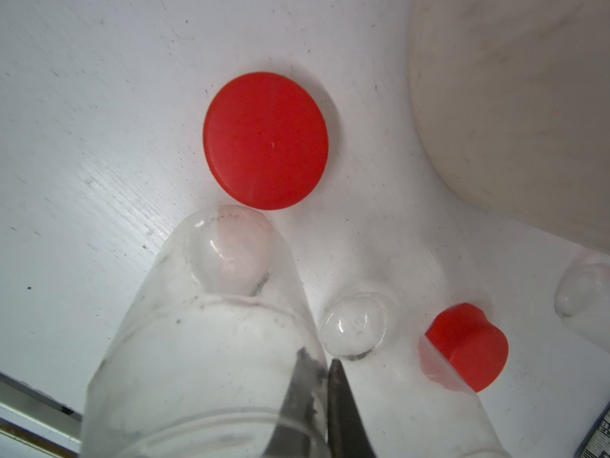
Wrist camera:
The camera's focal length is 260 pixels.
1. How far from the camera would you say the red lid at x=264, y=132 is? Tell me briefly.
About 12.9 cm.
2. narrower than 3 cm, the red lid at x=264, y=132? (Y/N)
N
